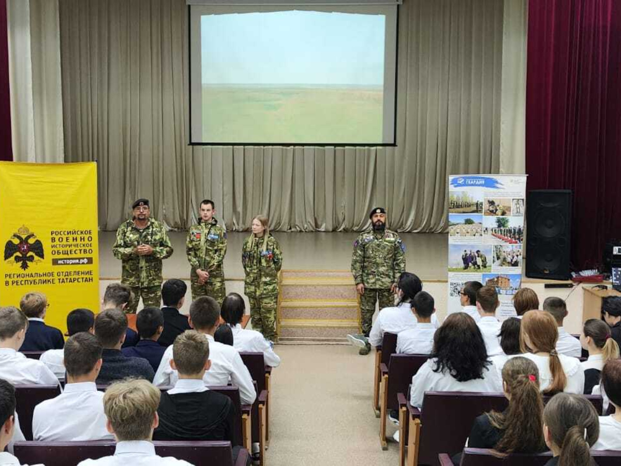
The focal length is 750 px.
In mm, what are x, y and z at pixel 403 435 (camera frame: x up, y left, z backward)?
(-1175, -539, -4344)

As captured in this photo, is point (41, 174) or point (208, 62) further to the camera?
point (208, 62)

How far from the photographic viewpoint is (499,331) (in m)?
4.53

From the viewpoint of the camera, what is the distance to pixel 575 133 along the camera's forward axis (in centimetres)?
842

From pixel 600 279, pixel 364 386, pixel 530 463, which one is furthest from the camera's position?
pixel 600 279

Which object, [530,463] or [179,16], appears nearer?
[530,463]

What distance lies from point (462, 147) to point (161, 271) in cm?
640

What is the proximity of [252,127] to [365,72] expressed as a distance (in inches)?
81.1

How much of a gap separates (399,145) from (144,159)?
169 inches

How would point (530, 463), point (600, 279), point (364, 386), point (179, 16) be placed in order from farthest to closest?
1. point (179, 16)
2. point (600, 279)
3. point (364, 386)
4. point (530, 463)

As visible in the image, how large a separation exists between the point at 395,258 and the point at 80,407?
14.7 feet

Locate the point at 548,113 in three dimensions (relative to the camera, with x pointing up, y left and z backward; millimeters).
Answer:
(1360, -2711, -8488)

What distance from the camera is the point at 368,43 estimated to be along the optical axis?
482 inches

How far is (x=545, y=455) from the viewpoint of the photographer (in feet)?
8.80

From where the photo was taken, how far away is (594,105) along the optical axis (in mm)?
8317

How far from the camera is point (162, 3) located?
12270 mm

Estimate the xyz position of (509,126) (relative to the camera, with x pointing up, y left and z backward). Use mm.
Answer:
(1381, -2590, -9680)

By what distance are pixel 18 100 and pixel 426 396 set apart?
24.8 feet

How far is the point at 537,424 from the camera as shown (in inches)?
105

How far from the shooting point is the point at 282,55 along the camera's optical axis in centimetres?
1237

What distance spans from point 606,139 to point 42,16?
7.56 m

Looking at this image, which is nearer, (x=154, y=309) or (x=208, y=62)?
(x=154, y=309)

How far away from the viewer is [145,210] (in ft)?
23.4
